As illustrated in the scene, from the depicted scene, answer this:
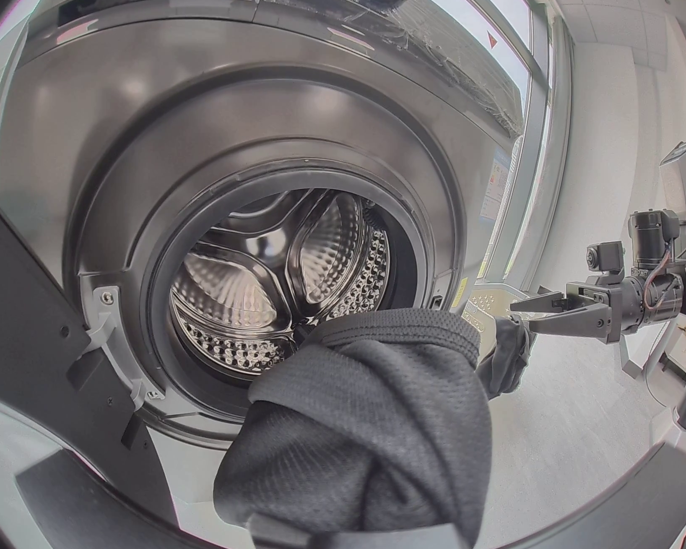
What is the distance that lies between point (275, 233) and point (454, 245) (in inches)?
13.33

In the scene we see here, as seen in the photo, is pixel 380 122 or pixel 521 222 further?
pixel 521 222

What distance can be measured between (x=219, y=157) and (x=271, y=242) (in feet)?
1.062

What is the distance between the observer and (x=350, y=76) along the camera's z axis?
0.427 feet

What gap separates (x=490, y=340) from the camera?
0.529m

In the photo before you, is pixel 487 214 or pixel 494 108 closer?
pixel 494 108

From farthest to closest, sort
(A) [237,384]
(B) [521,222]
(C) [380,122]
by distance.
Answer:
(B) [521,222] > (A) [237,384] > (C) [380,122]

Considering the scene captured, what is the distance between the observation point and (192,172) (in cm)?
12.2

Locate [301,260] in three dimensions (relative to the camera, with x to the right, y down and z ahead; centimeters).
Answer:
(-9.5, -3.2, 50.0)

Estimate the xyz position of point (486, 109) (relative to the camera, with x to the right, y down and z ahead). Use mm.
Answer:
(169, -202, 192)

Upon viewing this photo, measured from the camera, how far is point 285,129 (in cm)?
13.8

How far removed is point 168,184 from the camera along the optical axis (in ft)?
0.386

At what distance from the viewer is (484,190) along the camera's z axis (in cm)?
25.6

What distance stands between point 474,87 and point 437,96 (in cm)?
6.2

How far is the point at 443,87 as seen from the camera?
159mm

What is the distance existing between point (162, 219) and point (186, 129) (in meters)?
0.061

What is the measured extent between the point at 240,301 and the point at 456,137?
0.485m

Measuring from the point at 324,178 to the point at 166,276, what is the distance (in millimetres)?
140

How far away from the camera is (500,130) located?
219 mm

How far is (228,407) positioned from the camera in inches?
8.56

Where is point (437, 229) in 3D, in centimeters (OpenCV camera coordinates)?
(11.6, -5.6, 25.2)

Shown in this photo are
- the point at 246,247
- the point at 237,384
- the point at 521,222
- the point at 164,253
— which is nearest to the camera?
the point at 164,253

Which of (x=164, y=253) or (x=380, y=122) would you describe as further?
(x=380, y=122)
